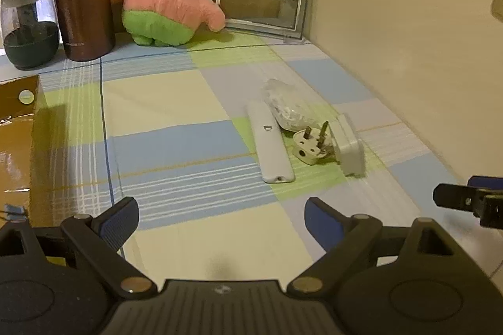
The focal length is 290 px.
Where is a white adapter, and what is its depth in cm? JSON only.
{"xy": [348, 147], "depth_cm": 30.8}
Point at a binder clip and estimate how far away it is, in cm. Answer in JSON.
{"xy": [9, 212], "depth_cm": 24.1}
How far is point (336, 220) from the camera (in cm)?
10.4
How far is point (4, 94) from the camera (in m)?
0.345
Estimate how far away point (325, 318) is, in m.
0.048
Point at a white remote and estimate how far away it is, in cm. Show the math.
Position in the image: (269, 147)
Edge pixels: (255, 146), (282, 138)
Size in pixels = sqrt((282 - 255)^2 + (146 - 138)^2) = 28 px
True size ≈ 3.7 cm
Depth = focal length * true size / size in pixels = 290 * 3.7 / 28 = 38.3 cm
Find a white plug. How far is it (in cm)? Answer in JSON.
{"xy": [311, 147], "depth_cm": 35.1}
